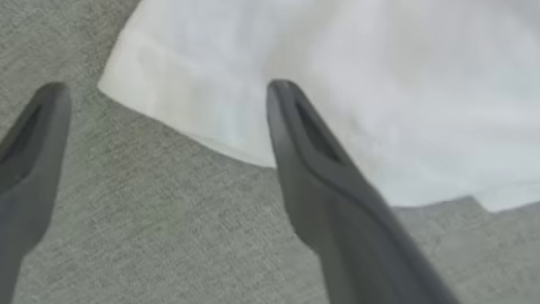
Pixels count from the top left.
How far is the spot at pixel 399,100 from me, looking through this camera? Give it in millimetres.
approx. 127 millimetres

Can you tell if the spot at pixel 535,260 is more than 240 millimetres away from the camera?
no

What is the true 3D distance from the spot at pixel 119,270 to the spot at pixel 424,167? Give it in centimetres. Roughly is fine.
approx. 9 centimetres

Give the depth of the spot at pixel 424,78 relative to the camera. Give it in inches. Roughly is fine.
approx. 5 inches

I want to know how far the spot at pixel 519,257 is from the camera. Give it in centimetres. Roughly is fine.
approx. 17 centimetres

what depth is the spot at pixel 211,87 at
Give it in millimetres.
approx. 119 millimetres

